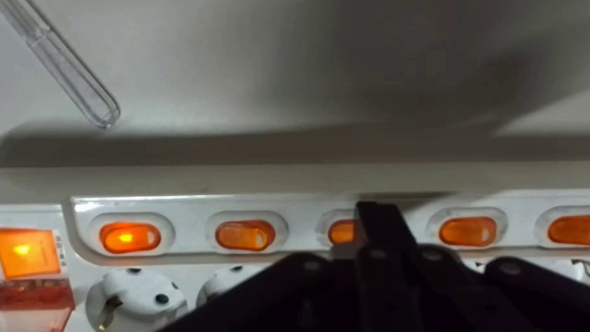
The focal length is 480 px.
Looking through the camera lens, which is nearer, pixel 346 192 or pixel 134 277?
pixel 346 192

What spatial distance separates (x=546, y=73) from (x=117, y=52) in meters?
0.170

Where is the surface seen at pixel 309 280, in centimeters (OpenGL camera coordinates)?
(0.3, -2.7, -11.3)

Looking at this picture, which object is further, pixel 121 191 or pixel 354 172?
pixel 354 172

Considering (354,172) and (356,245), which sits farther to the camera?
(354,172)

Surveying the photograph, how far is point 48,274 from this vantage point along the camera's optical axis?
0.580ft

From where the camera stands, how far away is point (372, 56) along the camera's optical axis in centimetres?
18.9

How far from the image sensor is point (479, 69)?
0.193 metres

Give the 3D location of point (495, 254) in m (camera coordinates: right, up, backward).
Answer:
(0.077, -0.034, -0.182)

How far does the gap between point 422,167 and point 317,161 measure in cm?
4.4

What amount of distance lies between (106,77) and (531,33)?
167 millimetres

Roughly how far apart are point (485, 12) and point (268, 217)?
11.4 cm

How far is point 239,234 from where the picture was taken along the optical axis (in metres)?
0.173

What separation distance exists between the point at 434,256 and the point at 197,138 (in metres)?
0.111

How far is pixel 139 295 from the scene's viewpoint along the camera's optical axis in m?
0.200

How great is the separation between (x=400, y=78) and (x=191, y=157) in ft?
0.302

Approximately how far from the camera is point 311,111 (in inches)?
7.71

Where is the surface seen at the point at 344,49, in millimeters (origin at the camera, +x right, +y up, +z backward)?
(19, 45, -187)

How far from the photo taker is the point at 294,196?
0.561 ft

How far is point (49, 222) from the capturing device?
16.6 centimetres

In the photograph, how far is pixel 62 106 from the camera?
190mm
